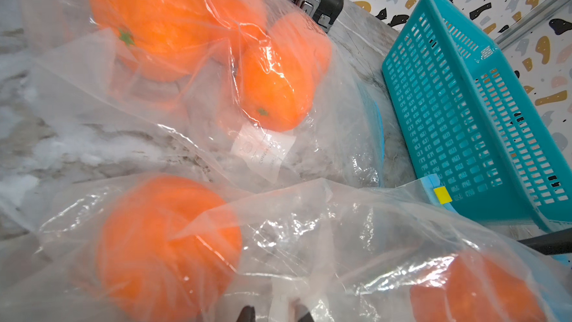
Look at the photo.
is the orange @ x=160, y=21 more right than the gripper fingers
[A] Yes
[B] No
B
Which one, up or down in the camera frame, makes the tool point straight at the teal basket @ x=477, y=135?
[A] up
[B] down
A
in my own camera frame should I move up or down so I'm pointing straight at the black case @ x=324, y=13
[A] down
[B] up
B
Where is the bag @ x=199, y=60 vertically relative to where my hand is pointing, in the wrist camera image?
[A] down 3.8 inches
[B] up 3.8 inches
B
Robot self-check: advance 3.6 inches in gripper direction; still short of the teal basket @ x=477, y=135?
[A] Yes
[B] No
A
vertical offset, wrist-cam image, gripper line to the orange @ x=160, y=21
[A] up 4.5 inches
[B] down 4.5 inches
A
